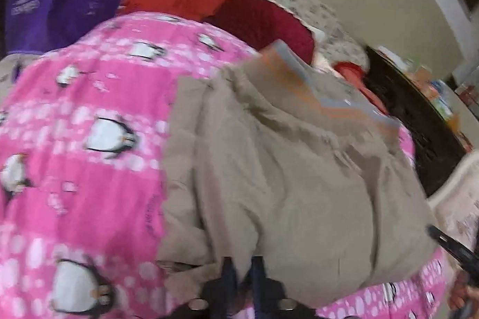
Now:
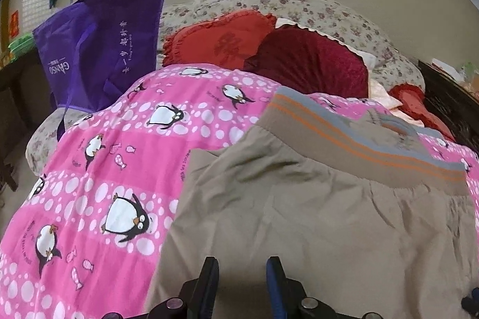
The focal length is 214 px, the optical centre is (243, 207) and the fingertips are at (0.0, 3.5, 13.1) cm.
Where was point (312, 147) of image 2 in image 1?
[284, 99]
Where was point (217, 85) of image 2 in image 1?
[193, 32]
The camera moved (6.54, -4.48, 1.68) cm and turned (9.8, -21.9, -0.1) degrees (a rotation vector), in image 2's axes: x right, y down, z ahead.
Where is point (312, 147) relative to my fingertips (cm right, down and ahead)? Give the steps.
Match in image 1: (284, 99)
Lens distortion: noticeable, but triangulation still works here
Without the rotation = (284, 99) rotated by (-9.8, 21.9, 0.1) degrees = (374, 129)
Disparity in x = 374 - 312 = 62 px
Pixels from centre = 374 - 243 = 131 px
Depth = (focal length × move right - pixels from centre × move ahead) / disparity = (214 × 6.54 - 131 × 1.68) / 62 = (1399.56 - 220.08) / 62 = 1179.48 / 62 = 19.0 cm
Right of the camera ≈ 6.6 cm
Down from the camera ≈ -5.8 cm
Offset = (right, down, depth) - fingertips = (6.6, -5.8, 19.0) - (0.0, 3.5, 13.1) = (6.6, -9.3, 5.9) cm
Is that point where the fingertips would close? no
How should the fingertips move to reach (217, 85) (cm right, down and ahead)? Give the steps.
Match in image 1: (193, 32)
Lens distortion: too large to triangulate
Depth by eye ≈ 28.1 cm
Right of the camera ≈ -4.0 cm
Down from the camera ≈ -18.3 cm
Offset = (right, down, depth) - fingertips = (-4.0, -18.3, 28.1) - (0.0, 3.5, 13.1) = (-4.0, -21.8, 15.0) cm
Is that point where the fingertips would close? no
